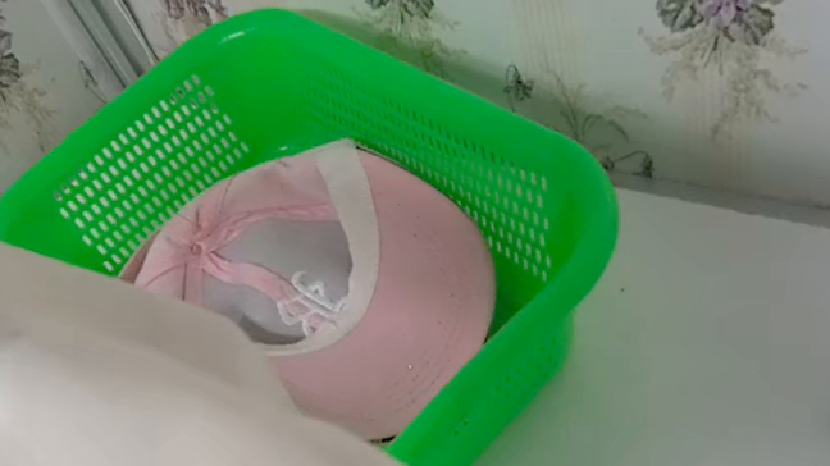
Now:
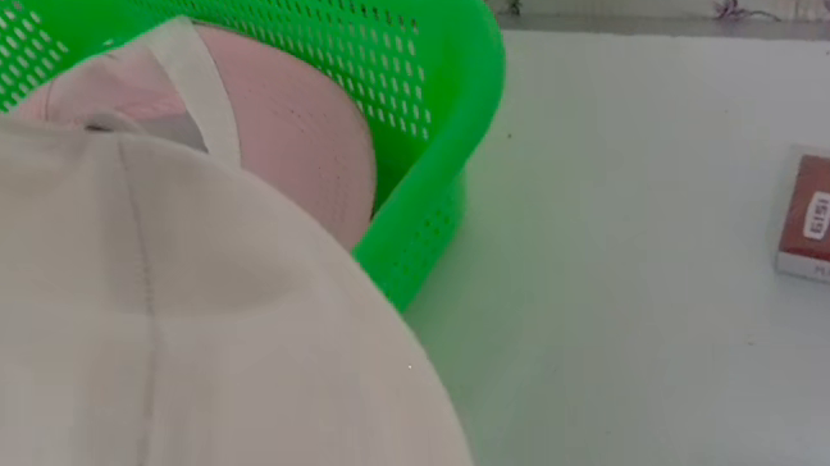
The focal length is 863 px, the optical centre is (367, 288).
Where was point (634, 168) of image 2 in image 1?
[736, 340]
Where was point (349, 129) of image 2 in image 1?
[475, 260]
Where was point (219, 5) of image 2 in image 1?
[380, 135]
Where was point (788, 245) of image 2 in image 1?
out of view
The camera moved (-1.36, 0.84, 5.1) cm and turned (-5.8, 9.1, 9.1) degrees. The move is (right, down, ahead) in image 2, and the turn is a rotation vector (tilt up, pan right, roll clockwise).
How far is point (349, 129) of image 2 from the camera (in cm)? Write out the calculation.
Same point in image 1: (475, 260)
Lens distortion: small, but non-square pixels can throw off triangulation
Depth ≈ 42.8 cm
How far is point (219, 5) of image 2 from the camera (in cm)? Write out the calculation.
Same point in image 1: (380, 135)
Lens distortion: small, but non-square pixels can throw off triangulation
Depth ≈ 48.5 cm
